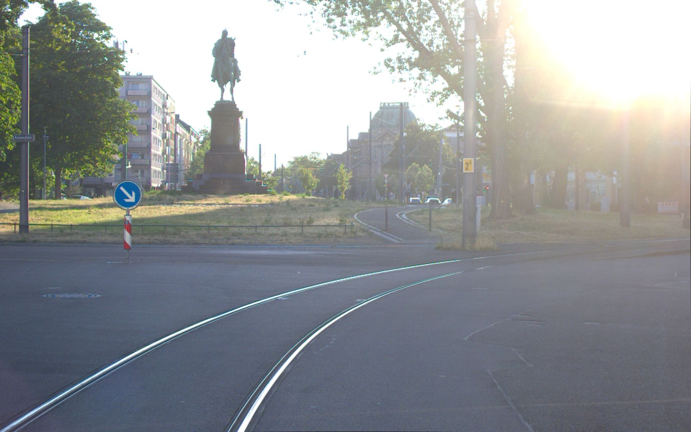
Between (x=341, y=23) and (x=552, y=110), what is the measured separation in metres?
17.2

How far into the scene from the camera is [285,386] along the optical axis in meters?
9.86

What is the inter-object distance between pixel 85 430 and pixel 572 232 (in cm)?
3769

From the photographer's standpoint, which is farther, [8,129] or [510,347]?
[8,129]

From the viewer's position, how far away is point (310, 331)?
13.9m

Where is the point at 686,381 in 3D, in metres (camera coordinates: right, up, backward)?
(2.98, -1.46, -10.72)

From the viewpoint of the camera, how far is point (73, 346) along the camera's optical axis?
1219 cm

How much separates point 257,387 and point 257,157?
226 ft

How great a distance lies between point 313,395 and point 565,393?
202 cm

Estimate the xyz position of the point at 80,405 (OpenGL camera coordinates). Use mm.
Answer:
(-1898, -1391, -8916)

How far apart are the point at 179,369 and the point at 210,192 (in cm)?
6593

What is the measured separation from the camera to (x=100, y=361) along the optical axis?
37.0 ft

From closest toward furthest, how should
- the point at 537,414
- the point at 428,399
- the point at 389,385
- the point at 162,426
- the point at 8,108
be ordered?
the point at 162,426
the point at 537,414
the point at 428,399
the point at 389,385
the point at 8,108

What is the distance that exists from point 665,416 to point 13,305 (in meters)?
9.81

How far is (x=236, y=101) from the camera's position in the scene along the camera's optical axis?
78714mm

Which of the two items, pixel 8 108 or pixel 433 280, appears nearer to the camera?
pixel 433 280

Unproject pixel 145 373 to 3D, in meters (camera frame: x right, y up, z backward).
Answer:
(-1.67, -1.37, -10.46)

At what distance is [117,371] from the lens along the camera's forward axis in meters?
10.7

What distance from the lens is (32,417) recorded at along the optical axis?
333 inches

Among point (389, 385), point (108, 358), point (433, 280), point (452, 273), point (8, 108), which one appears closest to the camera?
point (389, 385)

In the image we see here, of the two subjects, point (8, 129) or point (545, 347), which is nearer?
point (545, 347)

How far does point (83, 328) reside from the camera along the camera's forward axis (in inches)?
537

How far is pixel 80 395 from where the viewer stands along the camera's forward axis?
9.35 metres
